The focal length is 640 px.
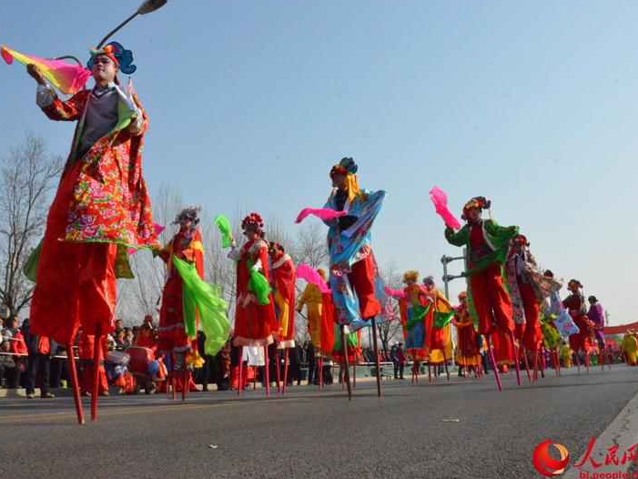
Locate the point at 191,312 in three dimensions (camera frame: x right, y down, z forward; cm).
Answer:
(-166, 95, 832)

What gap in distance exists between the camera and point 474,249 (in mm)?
8716

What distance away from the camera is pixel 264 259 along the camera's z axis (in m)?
9.25

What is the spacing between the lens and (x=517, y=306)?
10074mm

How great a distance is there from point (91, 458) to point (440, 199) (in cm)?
653

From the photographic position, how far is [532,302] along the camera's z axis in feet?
35.5

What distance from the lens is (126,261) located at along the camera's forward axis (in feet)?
16.1

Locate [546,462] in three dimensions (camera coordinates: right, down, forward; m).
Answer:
(0.80, 0.78, 2.24)

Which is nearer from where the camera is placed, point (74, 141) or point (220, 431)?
point (220, 431)

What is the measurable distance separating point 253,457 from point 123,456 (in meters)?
0.53

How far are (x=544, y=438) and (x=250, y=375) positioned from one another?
13.2m

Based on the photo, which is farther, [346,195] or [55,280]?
[346,195]

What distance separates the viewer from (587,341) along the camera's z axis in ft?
61.3

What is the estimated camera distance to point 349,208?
23.8ft

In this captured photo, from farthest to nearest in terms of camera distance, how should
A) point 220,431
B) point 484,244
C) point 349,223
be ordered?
point 484,244 → point 349,223 → point 220,431

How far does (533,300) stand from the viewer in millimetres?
10799

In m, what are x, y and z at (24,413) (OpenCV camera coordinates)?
(-2.37, 1.40, 5.14)

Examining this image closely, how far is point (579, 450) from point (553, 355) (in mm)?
14867

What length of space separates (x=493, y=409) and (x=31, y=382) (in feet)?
29.9

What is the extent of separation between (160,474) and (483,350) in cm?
2190

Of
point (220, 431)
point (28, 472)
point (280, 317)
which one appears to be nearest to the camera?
point (28, 472)

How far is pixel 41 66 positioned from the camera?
4548 mm
